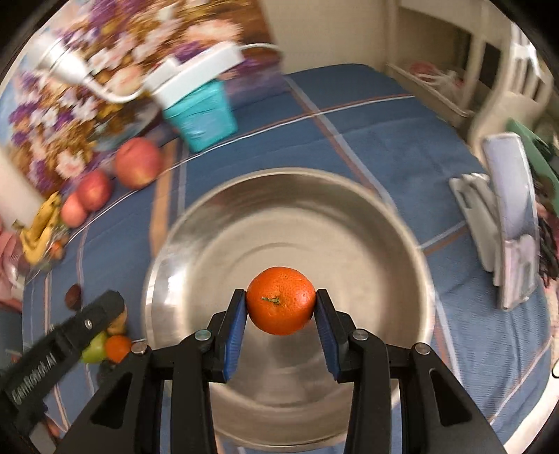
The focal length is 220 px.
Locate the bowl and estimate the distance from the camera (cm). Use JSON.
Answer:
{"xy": [349, 195], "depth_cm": 16.3}

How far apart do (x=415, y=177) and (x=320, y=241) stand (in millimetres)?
127

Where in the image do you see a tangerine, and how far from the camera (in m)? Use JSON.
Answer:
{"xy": [281, 305], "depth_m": 0.104}

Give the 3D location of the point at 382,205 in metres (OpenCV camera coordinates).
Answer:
(0.080, -0.026, 0.149)

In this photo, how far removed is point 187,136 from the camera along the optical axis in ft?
0.782

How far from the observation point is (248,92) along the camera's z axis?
0.908ft

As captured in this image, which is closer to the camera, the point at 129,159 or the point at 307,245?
the point at 307,245

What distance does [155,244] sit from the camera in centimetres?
21.0

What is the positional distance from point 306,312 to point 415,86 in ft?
1.445

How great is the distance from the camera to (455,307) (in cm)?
13.0

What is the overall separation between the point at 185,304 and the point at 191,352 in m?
0.129

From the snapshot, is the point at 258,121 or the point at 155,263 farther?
the point at 258,121

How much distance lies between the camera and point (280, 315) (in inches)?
4.07

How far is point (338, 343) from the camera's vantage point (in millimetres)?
71

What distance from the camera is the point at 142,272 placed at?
204 mm

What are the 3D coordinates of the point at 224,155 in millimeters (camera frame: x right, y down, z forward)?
(-68, -105, 247)

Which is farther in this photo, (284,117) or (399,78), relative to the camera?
(399,78)

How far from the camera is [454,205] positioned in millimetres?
164

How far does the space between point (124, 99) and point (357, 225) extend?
11.60 inches
